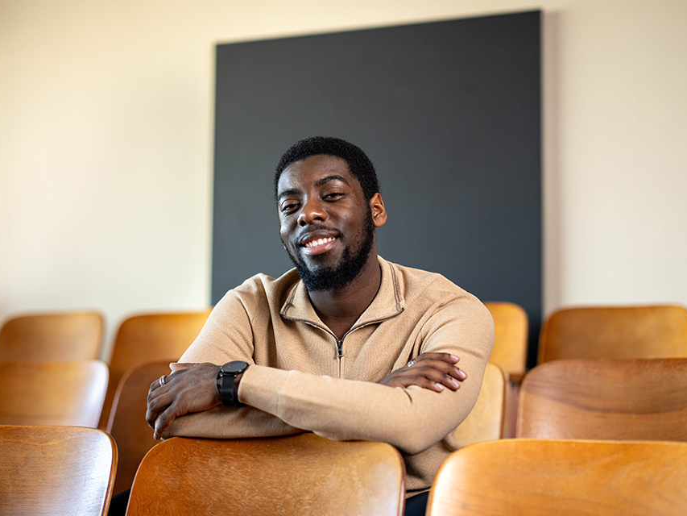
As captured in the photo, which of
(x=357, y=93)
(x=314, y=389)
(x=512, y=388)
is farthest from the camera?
(x=357, y=93)

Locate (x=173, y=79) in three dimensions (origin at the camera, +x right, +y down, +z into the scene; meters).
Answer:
(-1.10, -1.15, 4.05)

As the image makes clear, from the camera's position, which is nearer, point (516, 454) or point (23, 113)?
point (516, 454)

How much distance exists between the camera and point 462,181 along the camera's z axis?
345 cm

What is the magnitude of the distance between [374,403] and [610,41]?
9.65ft

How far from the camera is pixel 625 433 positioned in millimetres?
1776

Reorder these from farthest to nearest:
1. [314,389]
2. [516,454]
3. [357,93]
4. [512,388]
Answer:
1. [357,93]
2. [512,388]
3. [314,389]
4. [516,454]

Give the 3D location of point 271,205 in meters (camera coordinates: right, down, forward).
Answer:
(-0.42, -0.30, 3.68)

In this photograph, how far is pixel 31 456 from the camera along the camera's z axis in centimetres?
140

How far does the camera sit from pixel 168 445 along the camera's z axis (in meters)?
1.38

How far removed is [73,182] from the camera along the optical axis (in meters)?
4.11

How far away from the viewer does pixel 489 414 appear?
1.91 m

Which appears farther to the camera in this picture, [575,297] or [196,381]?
[575,297]

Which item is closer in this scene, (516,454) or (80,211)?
(516,454)

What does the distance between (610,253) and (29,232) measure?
3575mm

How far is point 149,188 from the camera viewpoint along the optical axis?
400 cm

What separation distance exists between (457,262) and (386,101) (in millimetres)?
1011

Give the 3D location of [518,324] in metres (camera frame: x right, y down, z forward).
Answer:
(0.87, 0.33, 3.11)

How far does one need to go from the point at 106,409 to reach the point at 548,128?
269 centimetres

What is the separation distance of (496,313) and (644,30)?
1740 millimetres

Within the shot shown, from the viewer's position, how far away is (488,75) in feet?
11.4

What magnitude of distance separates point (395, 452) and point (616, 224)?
2584mm

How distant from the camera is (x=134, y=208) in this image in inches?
158
